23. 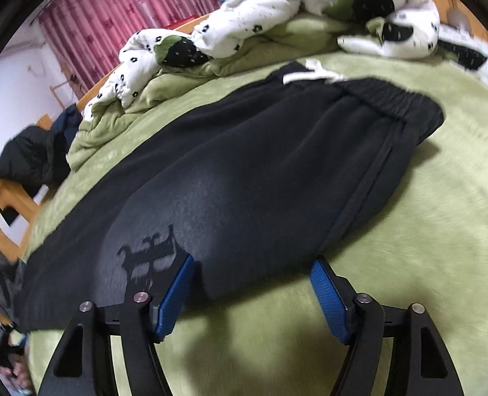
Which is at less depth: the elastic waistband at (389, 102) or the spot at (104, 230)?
elastic waistband at (389, 102)

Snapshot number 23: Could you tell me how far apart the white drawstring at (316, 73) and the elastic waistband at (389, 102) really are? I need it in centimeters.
11.7

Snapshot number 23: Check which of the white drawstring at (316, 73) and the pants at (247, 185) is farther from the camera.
white drawstring

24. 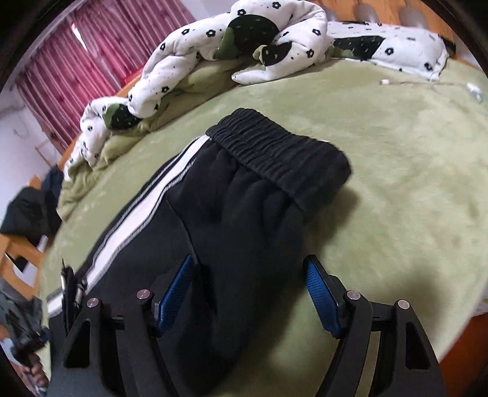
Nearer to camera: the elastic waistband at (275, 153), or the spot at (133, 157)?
elastic waistband at (275, 153)

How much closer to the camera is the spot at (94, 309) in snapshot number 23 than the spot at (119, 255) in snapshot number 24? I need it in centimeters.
13.2

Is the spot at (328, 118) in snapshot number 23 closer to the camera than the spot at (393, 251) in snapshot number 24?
no

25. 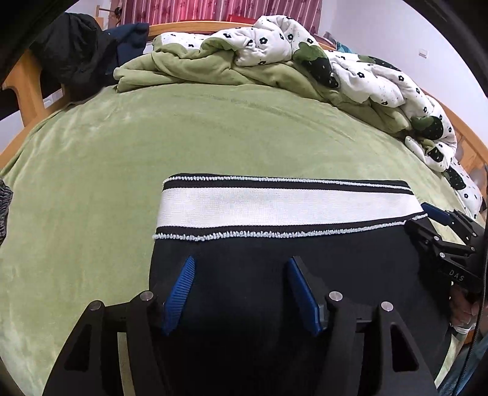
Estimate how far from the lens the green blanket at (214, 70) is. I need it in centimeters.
45.0

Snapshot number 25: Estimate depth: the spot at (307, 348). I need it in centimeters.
8.3

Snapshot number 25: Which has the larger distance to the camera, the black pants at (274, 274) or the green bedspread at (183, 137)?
green bedspread

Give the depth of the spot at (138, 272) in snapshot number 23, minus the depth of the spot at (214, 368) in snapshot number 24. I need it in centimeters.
4.2

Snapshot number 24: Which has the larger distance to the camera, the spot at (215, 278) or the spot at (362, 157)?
spot at (362, 157)

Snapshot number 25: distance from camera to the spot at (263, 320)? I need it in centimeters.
9.3

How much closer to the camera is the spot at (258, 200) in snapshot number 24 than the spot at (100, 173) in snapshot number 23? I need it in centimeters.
31.0

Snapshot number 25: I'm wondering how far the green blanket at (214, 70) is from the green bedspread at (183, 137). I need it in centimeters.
36.8

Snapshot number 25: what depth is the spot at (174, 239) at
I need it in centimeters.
11.6

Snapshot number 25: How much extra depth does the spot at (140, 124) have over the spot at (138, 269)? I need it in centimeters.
15.0

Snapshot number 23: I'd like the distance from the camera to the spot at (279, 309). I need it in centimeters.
10.3

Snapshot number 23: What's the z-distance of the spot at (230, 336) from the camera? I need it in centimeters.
10.2

